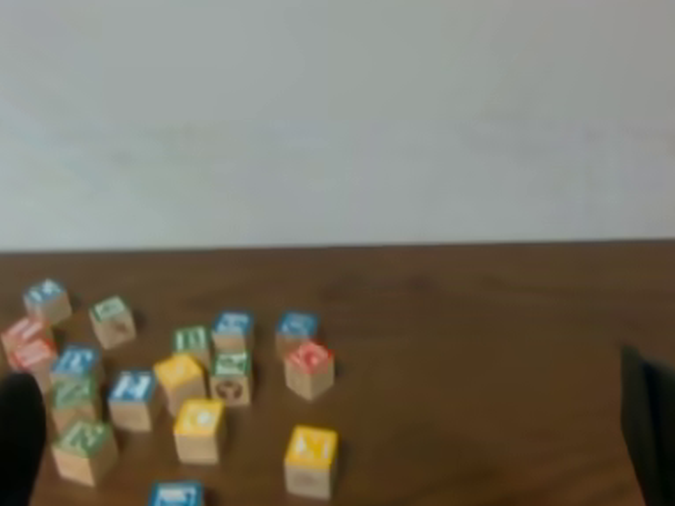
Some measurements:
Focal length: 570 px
Input: Is the cube @ (180, 494) still farther away than 100mm along the line the tool tip is pointing?
Output: Yes
Input: To center the wooden block @ (200, 422) on the gripper's axis, what sideways and vertical motion is required, in mm?
Output: Left: 88mm, down: 233mm
Input: Would the gripper have to move left or right to meet the cube @ (180, 494)?
Output: Left
Input: How much approach distance remains between the fingertips and the wooden block @ (200, 422), in mm?
Output: 232mm
